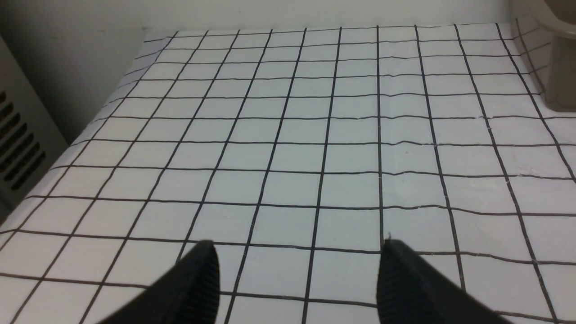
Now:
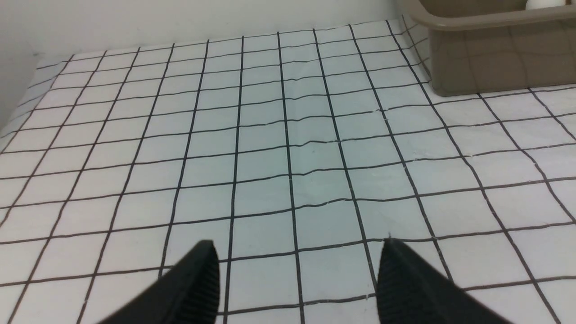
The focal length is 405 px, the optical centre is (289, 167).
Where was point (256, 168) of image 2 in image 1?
[345, 162]
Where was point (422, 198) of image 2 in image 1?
[524, 217]
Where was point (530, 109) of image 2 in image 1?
out of view
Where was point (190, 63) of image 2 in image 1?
[286, 50]
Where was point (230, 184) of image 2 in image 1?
[318, 174]
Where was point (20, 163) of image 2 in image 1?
[125, 127]
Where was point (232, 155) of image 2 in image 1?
[321, 145]
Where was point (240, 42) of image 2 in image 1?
[337, 32]
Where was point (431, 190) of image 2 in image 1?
[535, 210]
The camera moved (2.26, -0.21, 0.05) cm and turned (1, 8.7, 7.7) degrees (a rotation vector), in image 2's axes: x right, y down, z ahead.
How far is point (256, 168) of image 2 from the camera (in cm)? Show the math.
Same point in image 1: (345, 162)
Lens distortion: small
Corrected for the turn = (345, 162) rotated by (-1, -8.7, -7.7) degrees = (283, 166)
Disparity in x = 283 - 256 = 27 px
Pixels from centre = 283 - 289 = -6 px
Depth = (focal length × move right - pixels from centre × move ahead) / disparity = (405 × 2.26 - (-6) × 0.05) / 27 = (915.3 - (-0.3)) / 27 = 915.6 / 27 = 33.9 cm
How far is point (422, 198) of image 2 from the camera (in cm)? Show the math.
Same point in image 1: (524, 217)
Lens distortion: small
Corrected for the turn = (524, 217) rotated by (-1, -8.7, -7.7) degrees = (453, 195)
Disparity in x = 453 - 422 = 31 px
Pixels from centre = 453 - 289 = 164 px
Depth = (focal length × move right - pixels from centre × move ahead) / disparity = (405 × 2.26 - 164 × 0.05) / 31 = (915.3 - 8.2) / 31 = 907.1 / 31 = 29.3 cm
